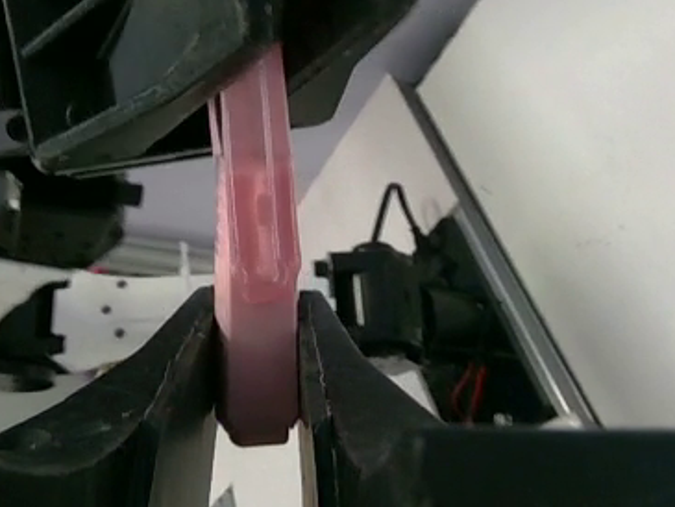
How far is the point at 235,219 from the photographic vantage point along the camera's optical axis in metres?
0.113

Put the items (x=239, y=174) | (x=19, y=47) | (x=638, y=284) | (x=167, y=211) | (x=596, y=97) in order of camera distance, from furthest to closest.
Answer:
(x=167, y=211) → (x=596, y=97) → (x=638, y=284) → (x=19, y=47) → (x=239, y=174)

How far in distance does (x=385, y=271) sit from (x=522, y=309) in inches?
4.83

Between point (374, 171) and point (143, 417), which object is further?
point (374, 171)

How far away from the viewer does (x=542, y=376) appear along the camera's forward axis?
0.538 metres

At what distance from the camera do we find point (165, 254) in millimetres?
836

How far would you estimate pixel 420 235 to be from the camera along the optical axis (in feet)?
2.165

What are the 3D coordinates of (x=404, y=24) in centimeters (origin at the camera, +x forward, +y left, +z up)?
(71.2, -6.5, 22.6)

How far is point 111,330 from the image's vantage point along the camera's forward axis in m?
0.487

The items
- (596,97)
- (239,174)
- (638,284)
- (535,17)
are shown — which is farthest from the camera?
(535,17)

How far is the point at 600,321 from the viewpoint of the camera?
513 mm

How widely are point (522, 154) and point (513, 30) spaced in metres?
0.114

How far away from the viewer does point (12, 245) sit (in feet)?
0.975

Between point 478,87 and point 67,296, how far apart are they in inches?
15.52

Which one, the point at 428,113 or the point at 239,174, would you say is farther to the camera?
the point at 428,113

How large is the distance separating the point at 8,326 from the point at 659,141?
0.447 meters

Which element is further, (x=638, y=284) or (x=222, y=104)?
(x=638, y=284)

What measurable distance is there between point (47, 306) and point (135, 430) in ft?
1.429

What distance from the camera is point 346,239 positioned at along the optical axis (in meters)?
0.783

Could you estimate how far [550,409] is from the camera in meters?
0.529

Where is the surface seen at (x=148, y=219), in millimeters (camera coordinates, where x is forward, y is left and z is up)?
(820, 217, 40)

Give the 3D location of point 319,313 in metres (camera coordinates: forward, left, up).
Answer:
(0.124, 0.003, -0.010)

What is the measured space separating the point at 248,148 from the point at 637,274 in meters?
0.436
